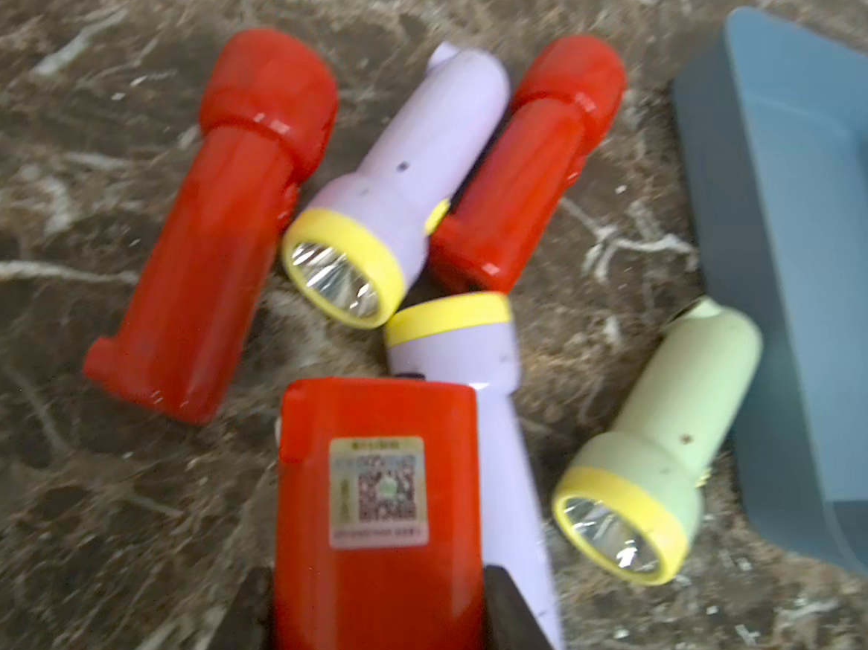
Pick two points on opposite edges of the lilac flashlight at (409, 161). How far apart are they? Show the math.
Actual span ≈ 12.2 cm
Opposite edges: (319, 306), (480, 50)
Span in the image = sqrt((480 - 319)^2 + (306 - 50)^2) = 302 px
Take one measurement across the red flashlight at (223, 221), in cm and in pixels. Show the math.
Actual span ≈ 12.0 cm
Opposite edges: (142, 405), (302, 43)
Span in the image = sqrt((302 - 142)^2 + (405 - 43)^2) = 396 px
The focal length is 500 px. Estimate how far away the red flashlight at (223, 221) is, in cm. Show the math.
Depth = focal length * actual span / span in the image = 500 * 12.0 / 396 = 15.2 cm
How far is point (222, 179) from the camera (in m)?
0.159
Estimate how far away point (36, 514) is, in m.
0.151
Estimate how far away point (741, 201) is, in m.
0.247
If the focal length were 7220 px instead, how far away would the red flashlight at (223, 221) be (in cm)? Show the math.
Depth = focal length * actual span / span in the image = 7220 * 12.0 / 396 = 218.8 cm
